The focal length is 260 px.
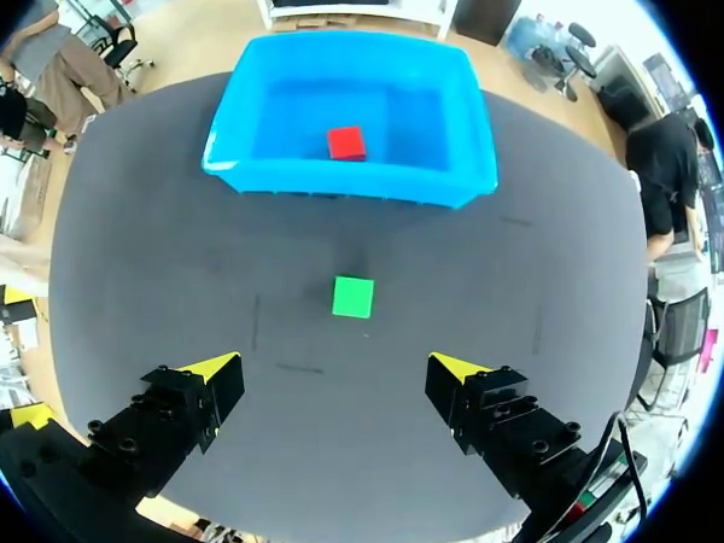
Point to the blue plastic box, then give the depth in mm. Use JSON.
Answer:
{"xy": [334, 182], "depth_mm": 196}

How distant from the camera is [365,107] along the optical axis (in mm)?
233

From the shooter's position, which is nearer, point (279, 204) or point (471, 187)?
point (471, 187)

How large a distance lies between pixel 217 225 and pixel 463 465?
0.385 meters

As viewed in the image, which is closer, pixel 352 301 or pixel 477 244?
pixel 352 301

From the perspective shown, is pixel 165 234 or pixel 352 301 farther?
pixel 165 234

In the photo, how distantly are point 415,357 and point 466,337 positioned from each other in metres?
0.054

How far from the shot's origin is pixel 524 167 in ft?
0.800

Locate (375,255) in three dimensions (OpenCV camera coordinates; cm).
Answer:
(1.2, -1.5, 22.9)

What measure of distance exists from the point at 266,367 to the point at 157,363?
14.2cm

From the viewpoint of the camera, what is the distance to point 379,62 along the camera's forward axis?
0.201 metres

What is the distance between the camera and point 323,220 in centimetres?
22.9

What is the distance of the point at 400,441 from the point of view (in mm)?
220

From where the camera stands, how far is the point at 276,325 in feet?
0.725

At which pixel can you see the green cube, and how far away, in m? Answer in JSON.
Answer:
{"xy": [354, 296], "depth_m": 0.198}

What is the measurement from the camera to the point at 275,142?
0.743 feet

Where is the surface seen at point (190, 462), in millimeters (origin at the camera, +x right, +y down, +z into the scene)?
(-217, 253, 204)

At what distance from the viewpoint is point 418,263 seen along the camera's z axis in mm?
231

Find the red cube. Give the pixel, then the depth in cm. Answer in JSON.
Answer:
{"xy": [346, 144], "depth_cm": 20.0}

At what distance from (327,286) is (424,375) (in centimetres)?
12.5
